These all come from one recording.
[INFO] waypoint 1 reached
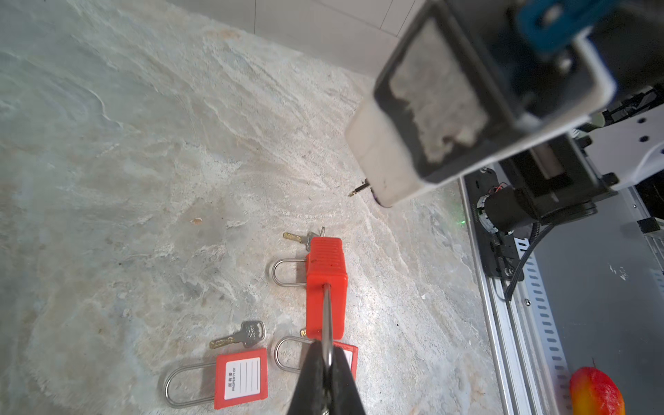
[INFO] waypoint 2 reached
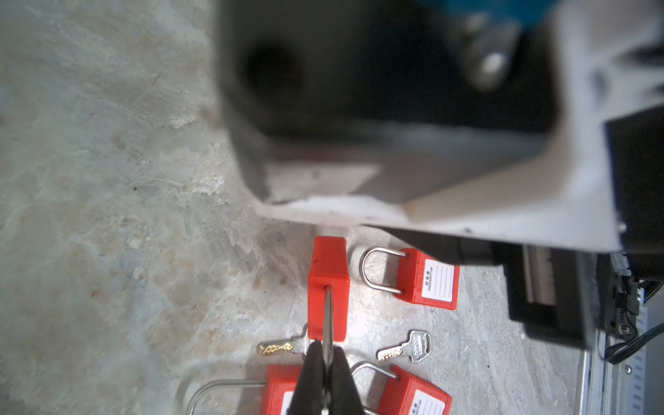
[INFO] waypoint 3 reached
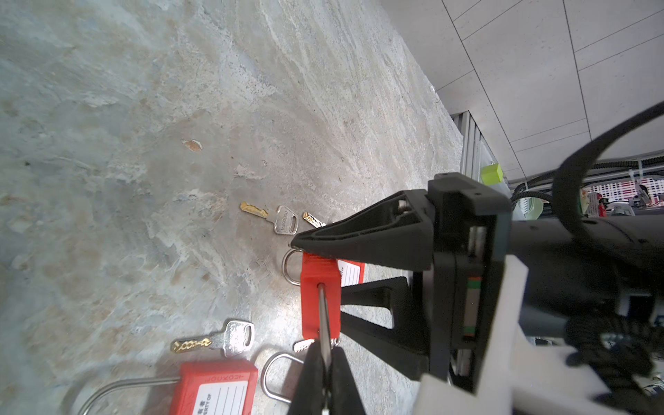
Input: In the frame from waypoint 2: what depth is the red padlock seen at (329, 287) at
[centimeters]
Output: I'd estimate 11.2 centimeters.
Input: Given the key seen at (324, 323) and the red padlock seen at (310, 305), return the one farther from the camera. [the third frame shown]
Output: Farther: the red padlock
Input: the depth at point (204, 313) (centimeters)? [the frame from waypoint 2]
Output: The camera is 14.3 centimeters from point (204, 313).
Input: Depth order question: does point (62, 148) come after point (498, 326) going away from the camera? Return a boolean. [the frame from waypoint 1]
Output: False
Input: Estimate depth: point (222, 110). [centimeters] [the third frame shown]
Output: Around 18.2 centimeters.
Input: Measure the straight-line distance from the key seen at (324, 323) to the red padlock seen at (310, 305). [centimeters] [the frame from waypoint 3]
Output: They're about 2.3 centimeters apart.
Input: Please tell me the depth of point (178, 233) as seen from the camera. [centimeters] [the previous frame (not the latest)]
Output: Its depth is about 14.2 centimeters.
